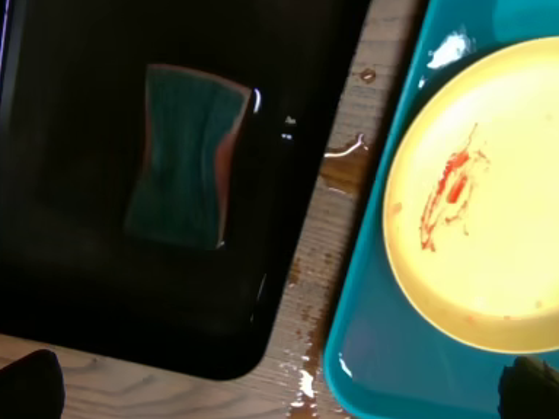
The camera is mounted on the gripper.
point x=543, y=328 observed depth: 29.9 cm
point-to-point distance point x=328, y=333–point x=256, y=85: 16.3 cm
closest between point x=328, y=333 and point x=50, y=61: Point x=50, y=61
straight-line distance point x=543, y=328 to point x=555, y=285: 2.8 cm
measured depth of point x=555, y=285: 29.8 cm
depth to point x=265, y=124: 26.8 cm
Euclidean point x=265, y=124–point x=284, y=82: 2.6 cm
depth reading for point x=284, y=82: 26.3 cm
